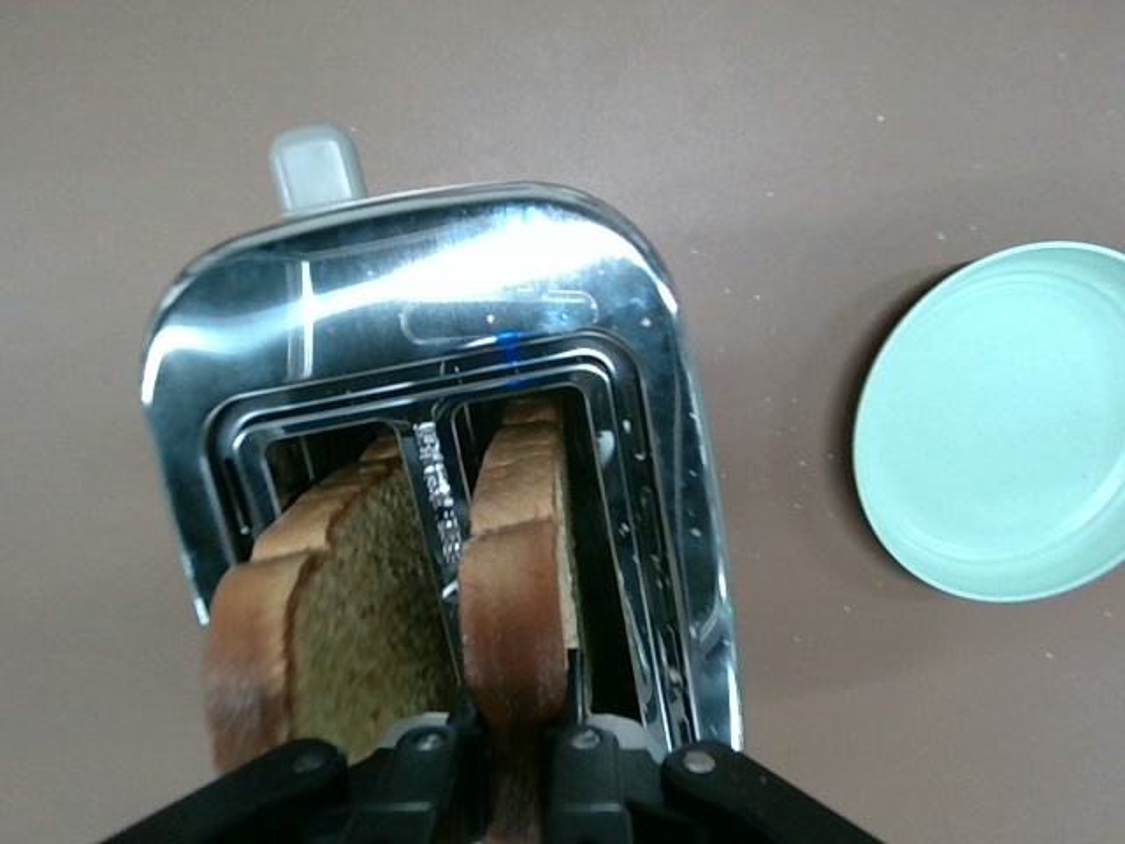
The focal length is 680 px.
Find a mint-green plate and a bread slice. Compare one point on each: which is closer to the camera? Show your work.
Mint-green plate: at (990, 456), depth: about 38.8 cm
Bread slice: at (326, 633), depth: about 16.6 cm
Depths: 16.6 < 38.8
Closer to the camera: bread slice
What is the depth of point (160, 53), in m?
0.323
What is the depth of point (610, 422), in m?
0.187
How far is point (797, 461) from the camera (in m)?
0.386
